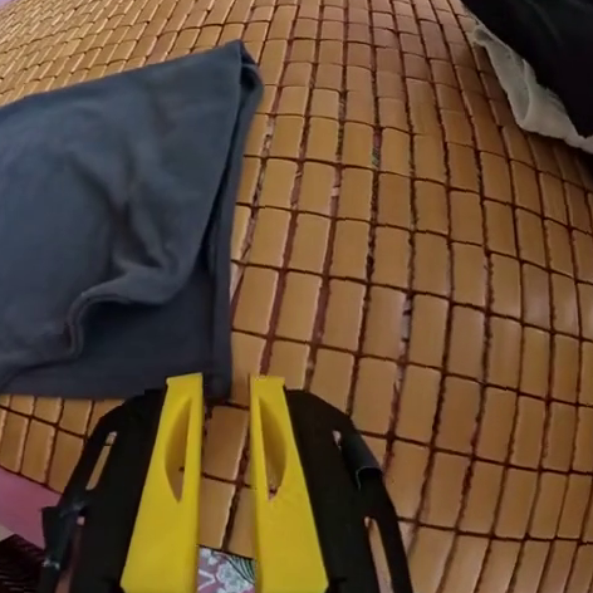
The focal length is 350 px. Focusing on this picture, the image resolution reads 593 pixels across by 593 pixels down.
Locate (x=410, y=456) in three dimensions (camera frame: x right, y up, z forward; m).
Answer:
(0.058, -0.074, 0.156)

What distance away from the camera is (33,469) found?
0.149m

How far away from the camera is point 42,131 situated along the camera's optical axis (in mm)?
245

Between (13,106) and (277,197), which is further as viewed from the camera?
(13,106)

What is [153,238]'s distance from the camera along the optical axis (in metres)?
0.192

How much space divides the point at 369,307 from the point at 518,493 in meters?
0.126

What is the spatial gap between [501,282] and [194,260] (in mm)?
170

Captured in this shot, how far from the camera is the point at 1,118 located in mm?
261

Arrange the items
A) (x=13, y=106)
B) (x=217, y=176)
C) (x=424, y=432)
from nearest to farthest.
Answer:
(x=424, y=432) < (x=217, y=176) < (x=13, y=106)

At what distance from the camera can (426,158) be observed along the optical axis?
0.709ft

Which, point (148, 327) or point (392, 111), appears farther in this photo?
point (392, 111)

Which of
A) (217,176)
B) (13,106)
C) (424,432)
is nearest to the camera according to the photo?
(424,432)

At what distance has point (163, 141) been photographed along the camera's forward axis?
22.0cm

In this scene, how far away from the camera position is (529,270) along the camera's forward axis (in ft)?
0.621

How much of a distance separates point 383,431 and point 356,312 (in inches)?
2.37

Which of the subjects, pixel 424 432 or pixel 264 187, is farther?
pixel 264 187

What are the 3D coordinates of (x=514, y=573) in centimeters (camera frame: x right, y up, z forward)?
(12.8, -13.5, 13.4)

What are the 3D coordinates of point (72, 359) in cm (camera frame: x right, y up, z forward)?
(-12.8, -3.2, 17.3)

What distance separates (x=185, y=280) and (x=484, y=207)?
182 mm

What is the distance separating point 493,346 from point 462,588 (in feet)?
0.415

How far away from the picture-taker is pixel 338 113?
23.0cm

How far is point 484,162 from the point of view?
0.216 meters

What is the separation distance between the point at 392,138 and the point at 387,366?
0.478 ft
